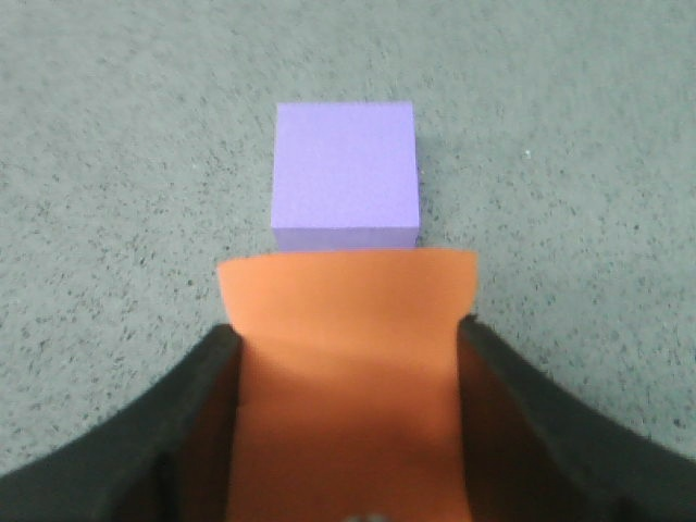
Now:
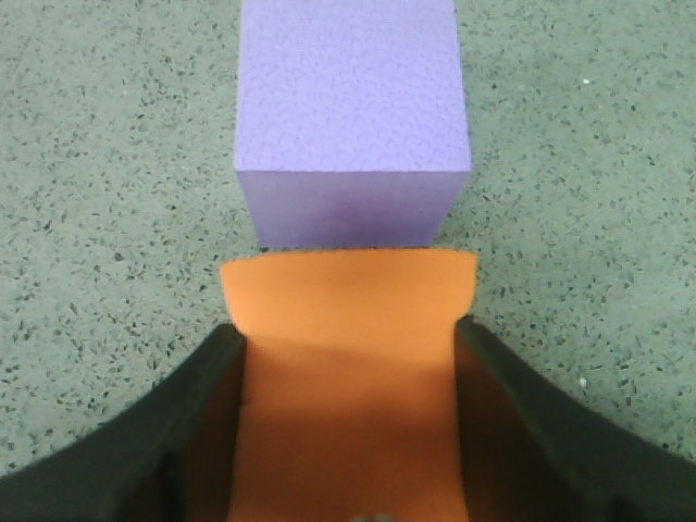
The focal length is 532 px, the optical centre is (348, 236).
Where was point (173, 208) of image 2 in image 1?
[227, 248]
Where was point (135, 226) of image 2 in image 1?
[202, 261]
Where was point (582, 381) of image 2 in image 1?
hidden
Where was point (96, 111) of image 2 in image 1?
[174, 180]
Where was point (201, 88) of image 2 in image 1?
[247, 162]
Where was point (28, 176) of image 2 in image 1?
[129, 227]
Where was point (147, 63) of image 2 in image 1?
[209, 145]
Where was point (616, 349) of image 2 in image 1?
[539, 348]
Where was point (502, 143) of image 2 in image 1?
[462, 199]
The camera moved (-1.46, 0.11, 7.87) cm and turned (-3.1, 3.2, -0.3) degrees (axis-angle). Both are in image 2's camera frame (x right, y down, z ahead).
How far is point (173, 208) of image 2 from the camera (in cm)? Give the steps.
In image 1: (227, 248)
Lens distortion: small
With the camera's turn undone = (227, 248) rotated by (3.1, -3.2, 0.3) degrees = (195, 218)
Shift in x = 195 − 173 = 22 px
Pixels from centre = 195 − 348 = -153 px
Depth = (focal length × move right − pixels from centre × move ahead) ÷ shift = (532 × (-1.46) − (-153) × 7.87) ÷ 22 = (-776.72 − (-1204.11)) ÷ 22 = 427.39 ÷ 22 = 19.4 cm
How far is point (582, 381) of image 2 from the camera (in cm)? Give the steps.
In image 1: hidden, so can't triangulate
Depth by eye ≈ 17.7 cm
